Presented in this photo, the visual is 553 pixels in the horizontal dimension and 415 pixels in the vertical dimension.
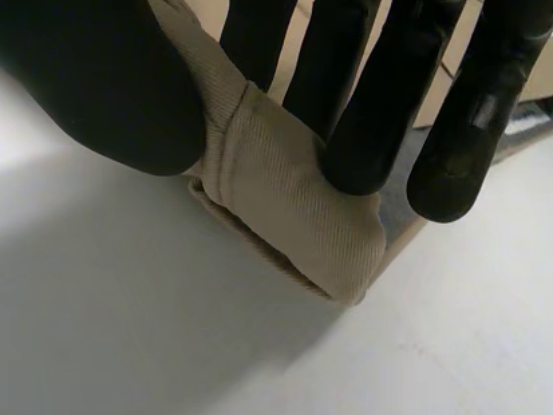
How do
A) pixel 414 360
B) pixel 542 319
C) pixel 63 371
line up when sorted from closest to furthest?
pixel 63 371, pixel 414 360, pixel 542 319

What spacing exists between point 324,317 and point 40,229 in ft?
0.286

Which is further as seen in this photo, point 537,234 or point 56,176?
point 537,234

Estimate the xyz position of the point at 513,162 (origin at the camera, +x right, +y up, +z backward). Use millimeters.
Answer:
(136, 26, -300)

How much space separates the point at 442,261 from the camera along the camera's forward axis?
0.215 meters

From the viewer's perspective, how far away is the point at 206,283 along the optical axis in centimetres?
15.2

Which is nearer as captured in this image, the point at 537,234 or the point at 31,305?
the point at 31,305

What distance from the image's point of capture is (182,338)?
14.1 centimetres

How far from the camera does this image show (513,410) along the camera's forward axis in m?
0.190

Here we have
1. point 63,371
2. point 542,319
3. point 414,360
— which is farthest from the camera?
point 542,319

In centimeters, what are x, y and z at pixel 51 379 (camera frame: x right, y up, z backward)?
(-5.2, -4.0, -12.1)

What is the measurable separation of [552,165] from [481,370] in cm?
18.7

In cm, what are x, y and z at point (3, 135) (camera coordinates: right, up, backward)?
(-7.6, 2.0, -14.7)

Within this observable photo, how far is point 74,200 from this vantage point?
0.145 metres

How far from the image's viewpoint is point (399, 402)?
0.166 meters

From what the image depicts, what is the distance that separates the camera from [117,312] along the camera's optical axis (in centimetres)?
13.5

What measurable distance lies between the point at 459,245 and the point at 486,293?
2.3 centimetres

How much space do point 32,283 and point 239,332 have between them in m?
0.056

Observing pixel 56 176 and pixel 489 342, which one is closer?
pixel 56 176

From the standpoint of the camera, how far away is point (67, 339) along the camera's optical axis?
12.7 centimetres

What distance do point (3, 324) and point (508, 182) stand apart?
25.1cm

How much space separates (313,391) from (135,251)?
6.5 centimetres

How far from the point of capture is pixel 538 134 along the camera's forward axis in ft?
1.118
